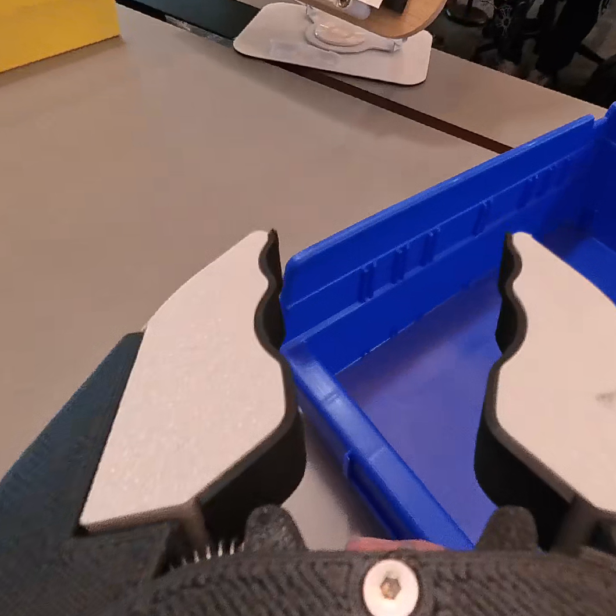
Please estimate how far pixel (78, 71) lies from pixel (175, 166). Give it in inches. In the real scene, pixel (78, 71) and pixel (175, 166) are separated by 7.4 inches, point to point.
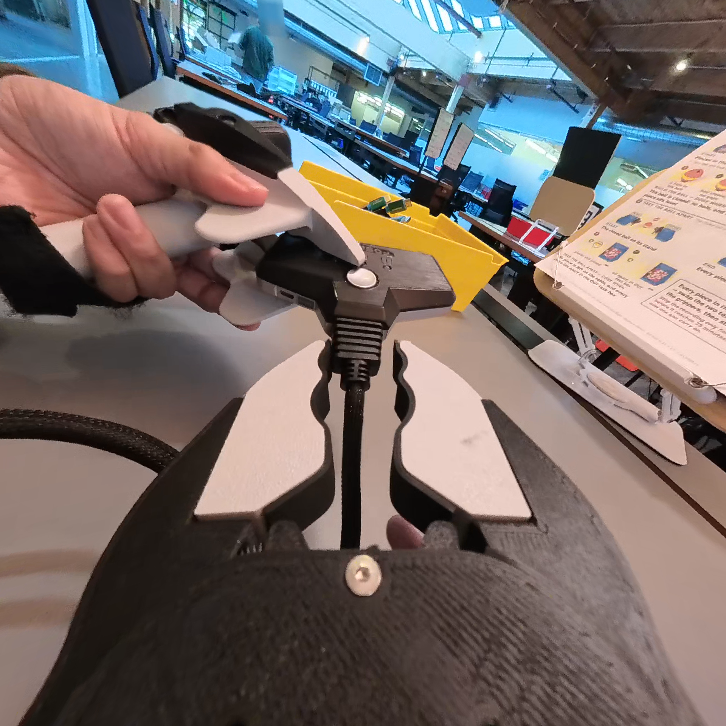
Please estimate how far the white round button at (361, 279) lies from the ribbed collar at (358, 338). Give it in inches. In the real scene, the white round button at (361, 279) and the ribbed collar at (358, 338) are separated by 1.3 inches, point to point.
